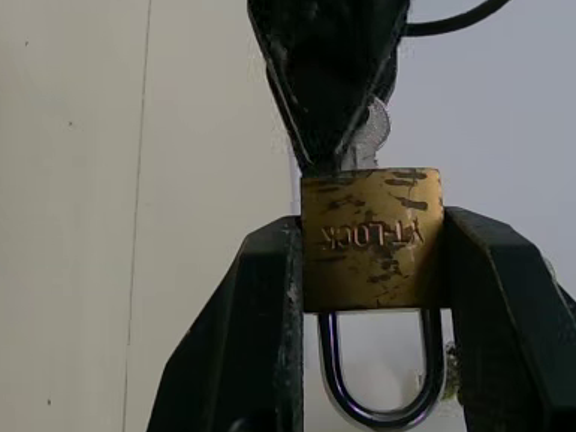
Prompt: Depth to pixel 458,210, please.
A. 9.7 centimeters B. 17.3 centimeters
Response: A.

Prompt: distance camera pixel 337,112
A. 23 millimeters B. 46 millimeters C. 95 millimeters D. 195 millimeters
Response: C.

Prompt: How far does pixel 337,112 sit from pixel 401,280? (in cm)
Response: 2.9 centimeters.

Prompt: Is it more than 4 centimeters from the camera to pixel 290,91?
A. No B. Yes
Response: B.

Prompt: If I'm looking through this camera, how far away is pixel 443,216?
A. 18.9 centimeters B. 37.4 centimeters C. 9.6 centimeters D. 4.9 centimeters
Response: C.

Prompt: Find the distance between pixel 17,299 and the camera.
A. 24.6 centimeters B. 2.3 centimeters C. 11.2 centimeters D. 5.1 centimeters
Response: A.

